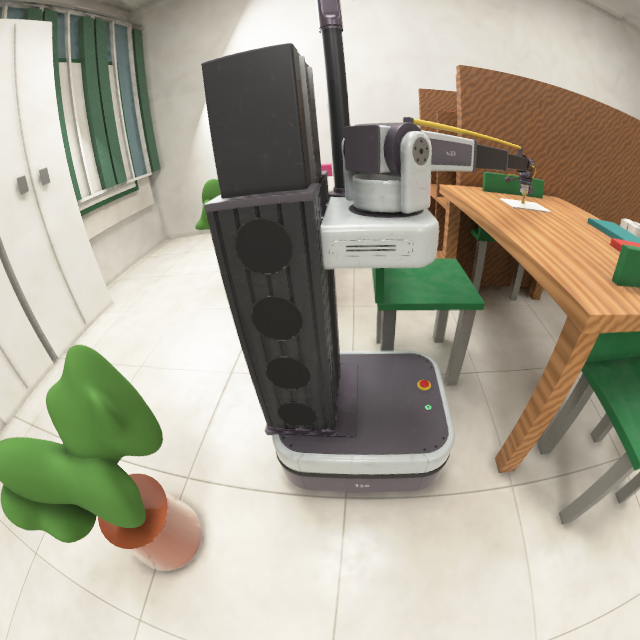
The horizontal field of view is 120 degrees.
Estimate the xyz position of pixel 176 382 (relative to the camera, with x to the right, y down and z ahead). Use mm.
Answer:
(-740, 322, 1436)

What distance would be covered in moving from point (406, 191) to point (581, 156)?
6.103 ft

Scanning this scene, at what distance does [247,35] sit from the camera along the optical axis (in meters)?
2.17

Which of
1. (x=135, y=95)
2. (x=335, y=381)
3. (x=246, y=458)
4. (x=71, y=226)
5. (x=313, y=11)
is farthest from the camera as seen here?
(x=135, y=95)

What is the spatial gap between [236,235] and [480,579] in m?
1.13

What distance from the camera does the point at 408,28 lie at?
6.553 ft

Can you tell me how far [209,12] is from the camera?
6.458 feet

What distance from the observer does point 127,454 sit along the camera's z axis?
0.58m

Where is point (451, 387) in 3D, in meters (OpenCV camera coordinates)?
(0.591, 0.303, 1.265)

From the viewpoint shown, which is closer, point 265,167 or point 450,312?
point 265,167

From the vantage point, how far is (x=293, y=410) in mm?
809

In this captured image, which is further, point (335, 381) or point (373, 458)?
point (335, 381)

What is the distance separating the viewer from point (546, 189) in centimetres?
142.7

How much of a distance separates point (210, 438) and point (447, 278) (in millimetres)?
1177

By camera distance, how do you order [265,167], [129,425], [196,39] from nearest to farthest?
[265,167]
[129,425]
[196,39]

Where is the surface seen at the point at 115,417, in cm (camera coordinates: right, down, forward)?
(-42.0, 20.0, 50.8)

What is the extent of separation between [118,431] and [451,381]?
1253mm

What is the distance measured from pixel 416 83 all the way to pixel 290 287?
10.250 ft

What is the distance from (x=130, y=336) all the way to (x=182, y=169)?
235.1 centimetres

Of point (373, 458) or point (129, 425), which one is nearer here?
point (129, 425)

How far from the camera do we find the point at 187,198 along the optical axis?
131.37 inches

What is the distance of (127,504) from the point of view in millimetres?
504

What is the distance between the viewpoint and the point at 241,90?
1.322 ft
